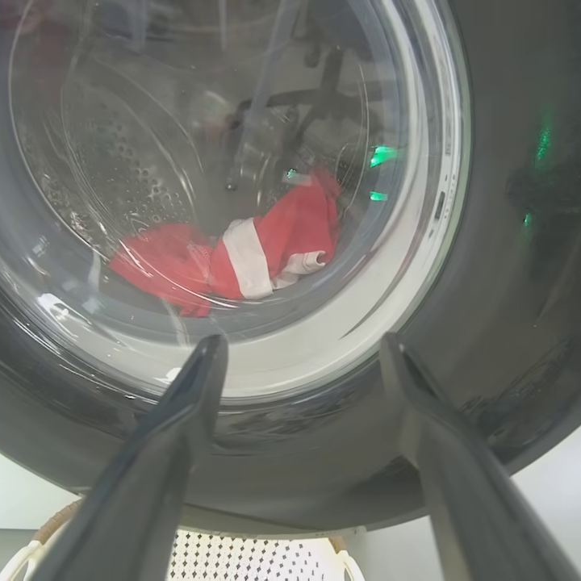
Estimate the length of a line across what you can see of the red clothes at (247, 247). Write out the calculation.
Physical span: about 20.1 cm
Opposite edges: (138, 287), (336, 216)
Span in the image = sqrt((336 - 138)^2 + (287 - 216)^2) = 210 px
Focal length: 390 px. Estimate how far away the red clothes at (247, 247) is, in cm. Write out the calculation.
Depth = focal length * physical span / span in the image = 390 * 20.1 / 210 = 37.3 cm
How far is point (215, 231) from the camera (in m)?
0.401
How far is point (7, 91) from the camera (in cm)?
27.5
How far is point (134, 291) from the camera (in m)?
0.368
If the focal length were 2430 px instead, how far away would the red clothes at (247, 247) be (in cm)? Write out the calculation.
Depth = focal length * physical span / span in the image = 2430 * 20.1 / 210 = 232.6 cm
